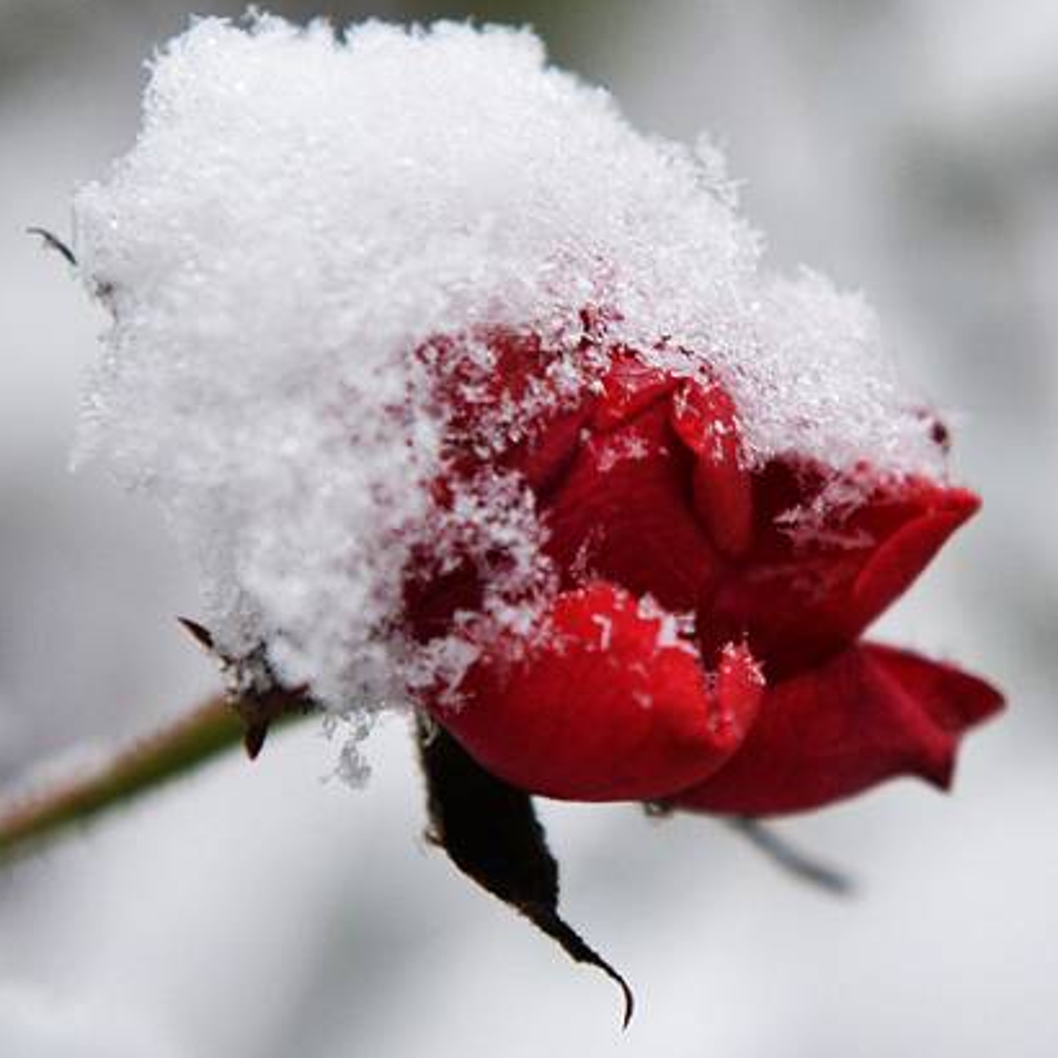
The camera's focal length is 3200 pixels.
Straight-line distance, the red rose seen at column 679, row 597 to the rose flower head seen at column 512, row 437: 16 mm.
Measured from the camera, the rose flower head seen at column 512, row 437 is 208 mm away.
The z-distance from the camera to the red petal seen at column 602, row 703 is 204 mm.
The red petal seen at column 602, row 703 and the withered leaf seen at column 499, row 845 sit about 21 mm from each other.
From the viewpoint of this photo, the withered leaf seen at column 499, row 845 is 221 mm away.
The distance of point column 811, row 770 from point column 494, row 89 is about 54 mm.
